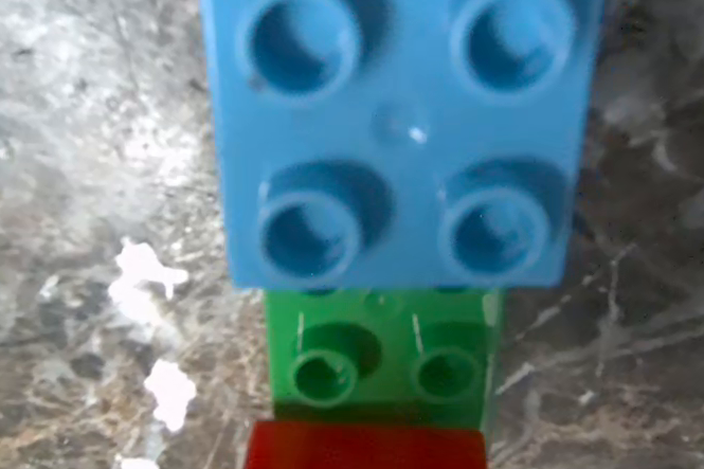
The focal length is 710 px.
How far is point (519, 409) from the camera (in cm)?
12.7
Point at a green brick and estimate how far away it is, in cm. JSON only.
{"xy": [369, 355], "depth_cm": 9.4}
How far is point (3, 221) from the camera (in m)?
0.109
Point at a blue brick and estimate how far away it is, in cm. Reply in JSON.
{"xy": [397, 6], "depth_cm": 5.5}
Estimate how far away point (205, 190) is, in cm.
10.8
